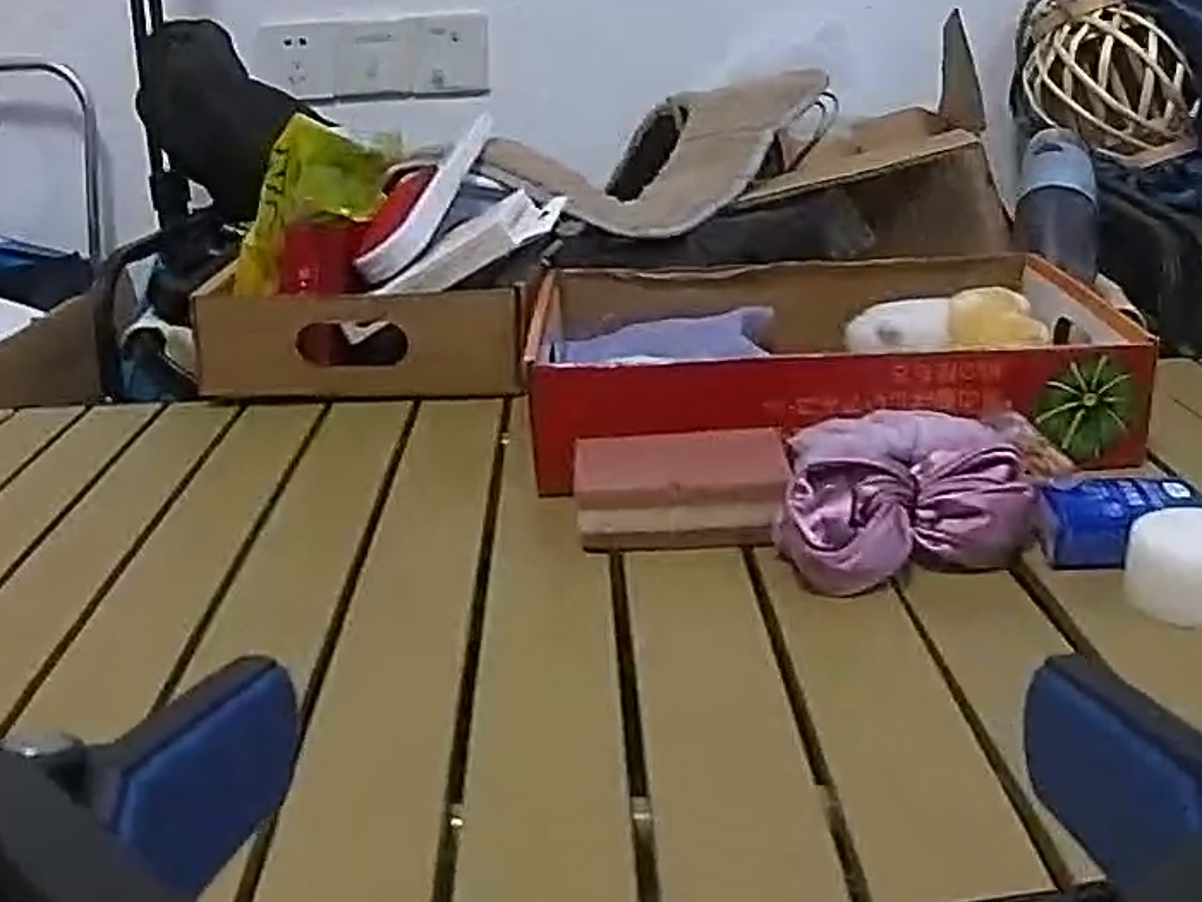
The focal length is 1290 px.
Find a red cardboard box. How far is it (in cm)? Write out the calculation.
Position in the image: (811, 378)
Opposite edges: (528, 384), (1155, 352)
Size in pixels = √((1155 − 528)² + (384 − 352)²) = 628 px
True size ≈ 32.6 cm
Depth = focal length × true size / size in pixels = 1290 × 32.6 / 628 = 67.0 cm
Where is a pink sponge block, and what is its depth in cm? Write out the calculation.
Position in the image: (706, 487)
Opposite edges: (576, 497), (786, 483)
Size in pixels = √((786 − 576)² + (497 − 483)²) = 210 px
True size ≈ 9.6 cm
Depth = focal length × true size / size in pixels = 1290 × 9.6 / 210 = 59.0 cm
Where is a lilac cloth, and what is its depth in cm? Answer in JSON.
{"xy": [878, 487], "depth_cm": 55.3}
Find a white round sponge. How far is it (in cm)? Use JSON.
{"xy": [1192, 564], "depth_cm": 48.1}
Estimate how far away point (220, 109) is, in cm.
114.3
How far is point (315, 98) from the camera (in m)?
1.376
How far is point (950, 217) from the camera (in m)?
1.025
